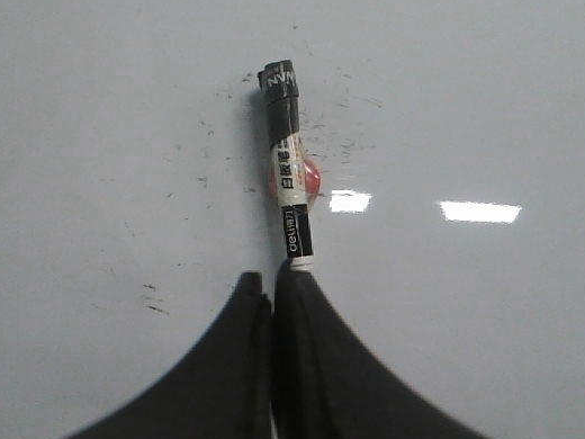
1. I want to know how far the black marker at (286, 164) is from the camera.
291 mm.
2. Looking at this photo, is the whiteboard at (53, 109) or the spot at (225, 354) farther from where the picture was taken?
The whiteboard at (53, 109).
3. Can you tell me whether the spot at (252, 296) or the spot at (162, 191) is closer to the camera?
The spot at (252, 296).
